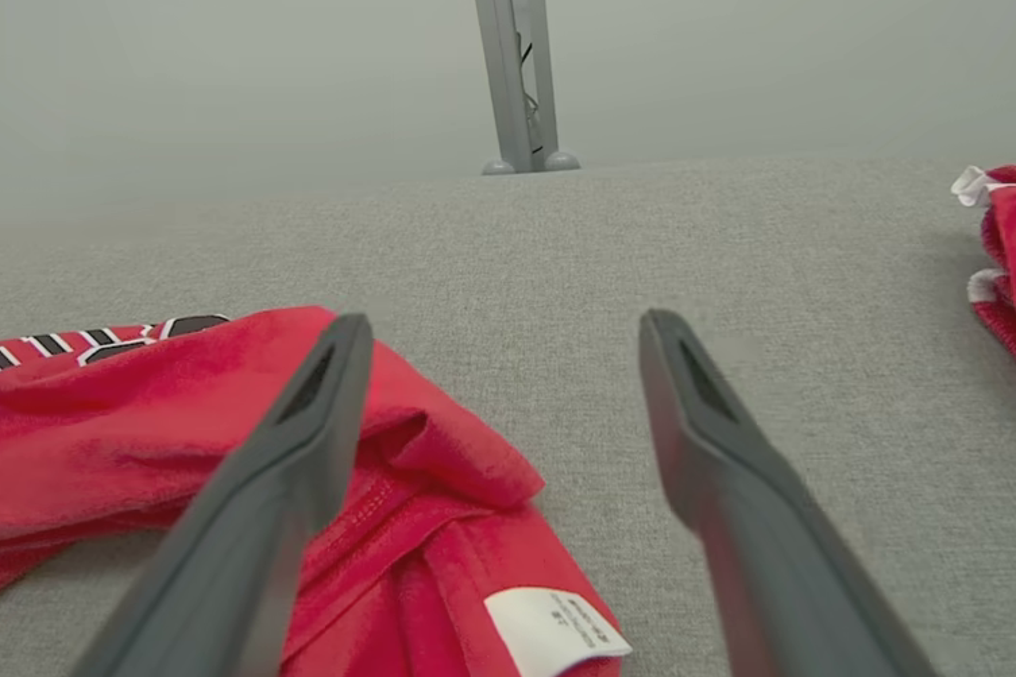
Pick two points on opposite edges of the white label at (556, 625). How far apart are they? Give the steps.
Actual size ~ 2.6 cm
Edges: (506, 647), (595, 610)
Size in the image = sqrt((595 - 506)**2 + (647 - 610)**2) = 96 px
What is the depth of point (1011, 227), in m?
0.246
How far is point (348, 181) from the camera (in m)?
0.788
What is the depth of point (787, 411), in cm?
24.8
